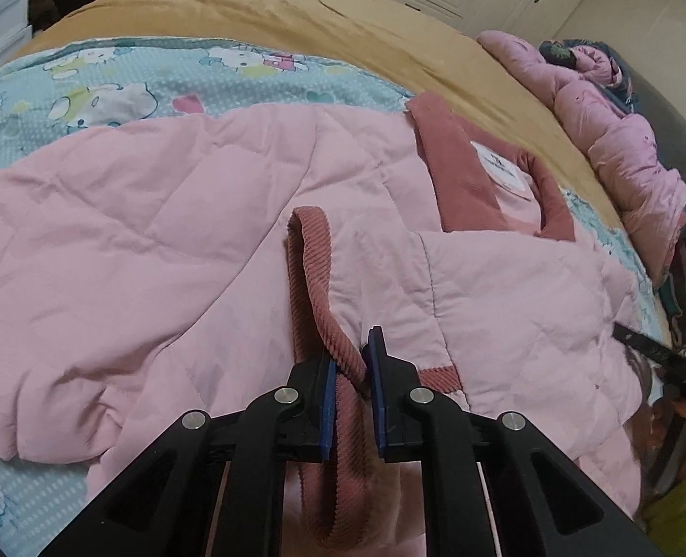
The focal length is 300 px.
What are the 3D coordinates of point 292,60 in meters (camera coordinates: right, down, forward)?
(-0.060, -0.249, 0.272)

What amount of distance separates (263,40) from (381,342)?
1.288 feet

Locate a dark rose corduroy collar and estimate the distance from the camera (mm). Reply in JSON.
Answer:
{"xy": [454, 171], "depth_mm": 199}

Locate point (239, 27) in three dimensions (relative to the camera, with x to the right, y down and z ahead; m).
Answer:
(-0.151, -0.354, 0.292)

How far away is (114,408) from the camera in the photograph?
0.076 meters

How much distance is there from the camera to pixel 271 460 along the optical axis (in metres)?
0.055

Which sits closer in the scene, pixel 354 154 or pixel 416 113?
pixel 354 154

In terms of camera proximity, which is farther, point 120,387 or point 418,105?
point 418,105

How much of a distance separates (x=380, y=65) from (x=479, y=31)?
231.2 centimetres

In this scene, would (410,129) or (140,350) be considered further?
(410,129)

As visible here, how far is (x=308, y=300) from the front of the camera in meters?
0.124

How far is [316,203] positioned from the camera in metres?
0.155

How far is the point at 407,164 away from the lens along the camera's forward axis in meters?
0.193

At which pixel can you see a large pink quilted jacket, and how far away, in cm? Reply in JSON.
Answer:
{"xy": [157, 248], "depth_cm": 11.2}

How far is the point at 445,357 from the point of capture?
0.125 m

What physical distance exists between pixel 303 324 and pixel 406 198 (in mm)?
111

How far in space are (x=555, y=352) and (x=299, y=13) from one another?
0.615m

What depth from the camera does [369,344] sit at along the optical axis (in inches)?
4.07

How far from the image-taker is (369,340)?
0.106 metres

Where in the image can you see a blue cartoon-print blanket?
(109, 88)
